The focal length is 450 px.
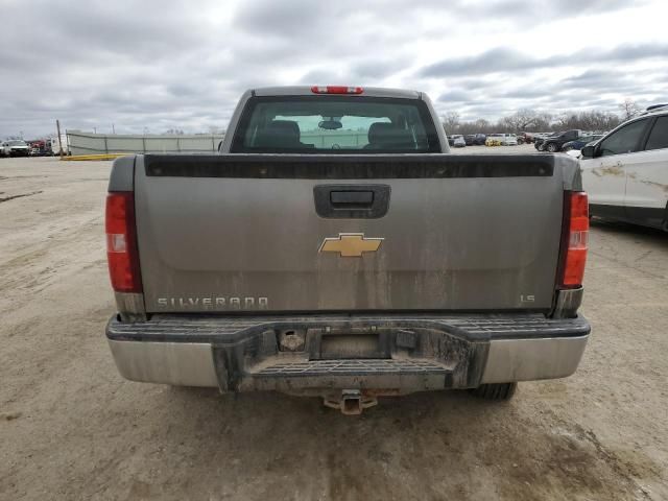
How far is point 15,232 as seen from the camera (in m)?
8.17

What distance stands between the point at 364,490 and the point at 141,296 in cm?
144

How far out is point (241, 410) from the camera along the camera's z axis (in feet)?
9.48

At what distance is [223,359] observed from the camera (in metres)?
2.02

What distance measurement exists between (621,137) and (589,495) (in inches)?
272

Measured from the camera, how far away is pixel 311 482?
2.26 meters

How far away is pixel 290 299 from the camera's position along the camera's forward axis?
84.3 inches

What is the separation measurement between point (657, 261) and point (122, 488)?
6.77 m

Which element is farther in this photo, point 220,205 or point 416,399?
point 416,399

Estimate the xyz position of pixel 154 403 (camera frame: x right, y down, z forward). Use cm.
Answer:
(-120, 102, 299)

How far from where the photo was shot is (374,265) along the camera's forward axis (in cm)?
212

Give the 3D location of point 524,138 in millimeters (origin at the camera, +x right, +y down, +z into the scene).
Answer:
(28257, -16645, 66312)

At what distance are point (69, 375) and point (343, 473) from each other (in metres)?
2.27

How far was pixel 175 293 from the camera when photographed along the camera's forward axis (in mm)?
2119

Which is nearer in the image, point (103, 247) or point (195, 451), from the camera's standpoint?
point (195, 451)

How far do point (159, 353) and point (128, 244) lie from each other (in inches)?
20.3

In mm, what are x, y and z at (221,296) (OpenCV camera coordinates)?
(-537, 222, 2139)

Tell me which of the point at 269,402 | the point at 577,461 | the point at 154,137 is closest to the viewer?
the point at 577,461

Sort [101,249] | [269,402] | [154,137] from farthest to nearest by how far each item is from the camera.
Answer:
[154,137]
[101,249]
[269,402]

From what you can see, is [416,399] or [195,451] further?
[416,399]

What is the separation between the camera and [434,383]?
210 cm

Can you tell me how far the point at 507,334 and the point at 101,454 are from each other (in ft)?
7.41

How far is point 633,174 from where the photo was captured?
682 centimetres
